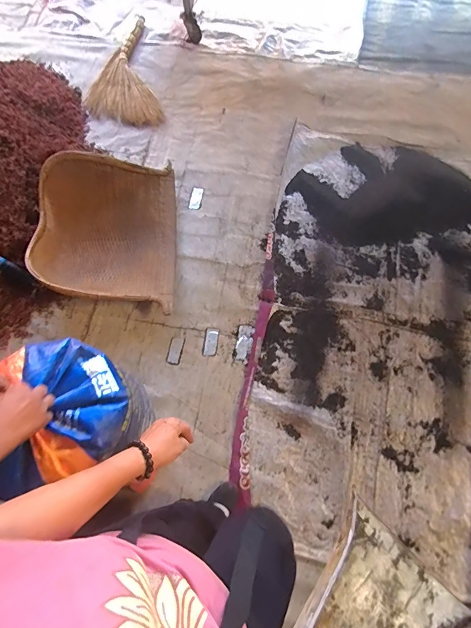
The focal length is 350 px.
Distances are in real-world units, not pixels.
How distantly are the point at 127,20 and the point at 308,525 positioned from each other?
2.486 meters

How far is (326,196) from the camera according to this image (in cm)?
159.8

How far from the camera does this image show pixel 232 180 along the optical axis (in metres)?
1.616

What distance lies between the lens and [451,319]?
1.379 meters

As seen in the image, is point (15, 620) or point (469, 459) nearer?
point (15, 620)

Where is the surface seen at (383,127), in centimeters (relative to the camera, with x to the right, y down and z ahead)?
(70.4, -88.6, 167.3)

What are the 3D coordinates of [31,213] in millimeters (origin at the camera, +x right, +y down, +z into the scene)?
(-821, -406, 1422)

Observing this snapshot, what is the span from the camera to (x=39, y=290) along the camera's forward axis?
1.422 meters

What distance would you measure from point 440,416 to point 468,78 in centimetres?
170.4

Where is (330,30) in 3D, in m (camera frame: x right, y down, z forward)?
(0.502, -1.496, 1.863)

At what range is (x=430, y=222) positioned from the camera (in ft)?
5.000

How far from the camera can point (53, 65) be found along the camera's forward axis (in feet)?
5.915

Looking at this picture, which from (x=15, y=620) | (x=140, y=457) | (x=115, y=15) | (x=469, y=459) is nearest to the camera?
(x=15, y=620)

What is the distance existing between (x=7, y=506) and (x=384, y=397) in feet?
3.975

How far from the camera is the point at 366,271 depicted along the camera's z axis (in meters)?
1.469

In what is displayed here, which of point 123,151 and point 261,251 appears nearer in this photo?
point 261,251

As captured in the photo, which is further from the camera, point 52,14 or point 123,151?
point 52,14

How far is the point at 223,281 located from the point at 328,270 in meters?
0.440

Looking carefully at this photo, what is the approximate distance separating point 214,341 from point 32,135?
3.873 ft

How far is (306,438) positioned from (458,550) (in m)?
0.565

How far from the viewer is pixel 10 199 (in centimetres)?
140.7

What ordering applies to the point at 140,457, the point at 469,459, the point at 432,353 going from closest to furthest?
the point at 140,457
the point at 469,459
the point at 432,353

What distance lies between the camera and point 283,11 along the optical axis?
6.319 ft
